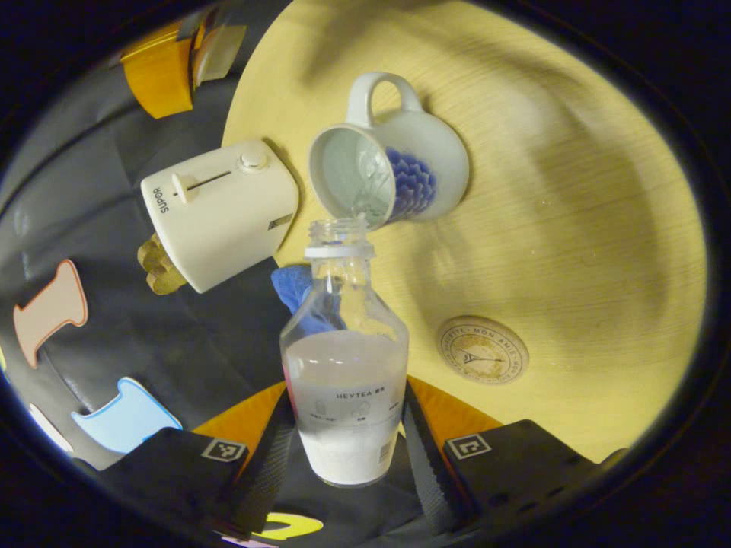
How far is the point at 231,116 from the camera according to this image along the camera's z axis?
11.26 inches

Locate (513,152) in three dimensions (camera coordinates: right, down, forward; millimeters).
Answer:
(95, -86, 114)

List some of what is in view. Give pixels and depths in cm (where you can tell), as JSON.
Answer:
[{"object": "open white teapot", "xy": [420, 164]}, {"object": "round cork coaster", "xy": [483, 349], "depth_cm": 21.3}, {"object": "pale lid", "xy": [218, 49]}, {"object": "clear water bottle", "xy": [344, 358]}]

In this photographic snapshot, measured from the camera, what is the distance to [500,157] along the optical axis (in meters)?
0.12

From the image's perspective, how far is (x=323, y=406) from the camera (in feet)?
0.28

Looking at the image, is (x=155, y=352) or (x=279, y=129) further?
(x=155, y=352)

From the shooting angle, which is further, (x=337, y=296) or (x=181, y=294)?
(x=181, y=294)

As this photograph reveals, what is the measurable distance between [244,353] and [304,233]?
26.8 cm

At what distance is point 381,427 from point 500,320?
0.15 metres

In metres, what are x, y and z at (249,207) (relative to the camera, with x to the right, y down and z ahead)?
(-0.135, -0.091, 0.255)

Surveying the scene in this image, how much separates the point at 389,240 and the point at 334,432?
0.19 m

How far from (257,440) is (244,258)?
32.6 cm

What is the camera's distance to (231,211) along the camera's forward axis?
241mm

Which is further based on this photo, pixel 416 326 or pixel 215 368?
pixel 215 368

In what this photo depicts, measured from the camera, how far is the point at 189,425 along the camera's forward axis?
27.6 centimetres

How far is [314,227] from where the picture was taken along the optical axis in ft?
0.32

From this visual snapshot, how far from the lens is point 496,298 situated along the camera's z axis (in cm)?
18.0

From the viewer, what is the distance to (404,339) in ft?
0.34
